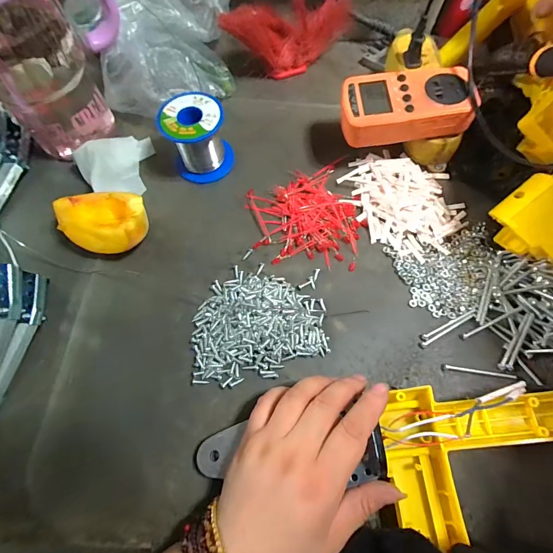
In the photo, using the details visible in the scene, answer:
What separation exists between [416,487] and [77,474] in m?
0.266

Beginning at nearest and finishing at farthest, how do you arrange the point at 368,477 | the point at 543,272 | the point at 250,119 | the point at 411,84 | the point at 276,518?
1. the point at 276,518
2. the point at 368,477
3. the point at 543,272
4. the point at 411,84
5. the point at 250,119

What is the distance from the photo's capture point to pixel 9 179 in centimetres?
37.5

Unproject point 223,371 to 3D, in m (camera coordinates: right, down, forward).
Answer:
(-0.046, 0.083, 0.299)

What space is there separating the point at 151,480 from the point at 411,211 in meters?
0.338

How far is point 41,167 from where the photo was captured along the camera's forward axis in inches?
16.00

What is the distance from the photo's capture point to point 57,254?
1.168 ft

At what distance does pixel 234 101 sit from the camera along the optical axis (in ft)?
1.406

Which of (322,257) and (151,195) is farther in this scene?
(151,195)

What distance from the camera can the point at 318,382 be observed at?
0.261m

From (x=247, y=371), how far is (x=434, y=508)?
0.177 meters

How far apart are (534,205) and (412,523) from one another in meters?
0.266

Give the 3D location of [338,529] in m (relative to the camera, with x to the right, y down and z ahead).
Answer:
(0.042, 0.168, 0.224)

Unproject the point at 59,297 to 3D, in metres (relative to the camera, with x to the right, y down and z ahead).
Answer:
(-0.205, 0.020, 0.331)

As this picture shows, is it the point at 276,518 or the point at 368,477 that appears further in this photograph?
the point at 368,477

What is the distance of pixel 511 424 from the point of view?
0.255m

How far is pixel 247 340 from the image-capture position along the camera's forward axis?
0.991 feet

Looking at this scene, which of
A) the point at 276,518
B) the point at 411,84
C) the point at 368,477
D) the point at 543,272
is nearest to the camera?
the point at 276,518

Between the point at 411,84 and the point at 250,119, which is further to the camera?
the point at 250,119

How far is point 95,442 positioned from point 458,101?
443 mm

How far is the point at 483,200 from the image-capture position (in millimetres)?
351

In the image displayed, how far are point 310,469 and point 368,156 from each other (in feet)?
1.049

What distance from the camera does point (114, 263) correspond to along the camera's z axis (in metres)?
0.346
